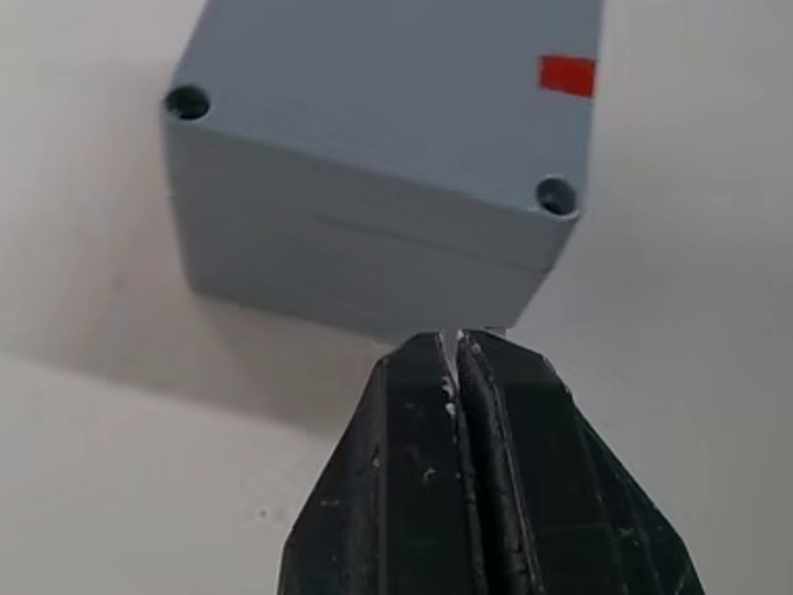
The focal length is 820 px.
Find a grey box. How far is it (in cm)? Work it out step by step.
Position in the image: (379, 102)
Edge pixels: (184, 56), (586, 156)
Apparent size = sqrt((586 - 184)^2 + (156 - 56)^2) = 414 px
Real size: about 7.0 cm
Distance = focal length * real size / apparent size = 820 * 7.0 / 414 = 13.9 cm
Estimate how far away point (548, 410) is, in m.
0.07
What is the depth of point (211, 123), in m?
0.13
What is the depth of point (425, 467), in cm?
6.8
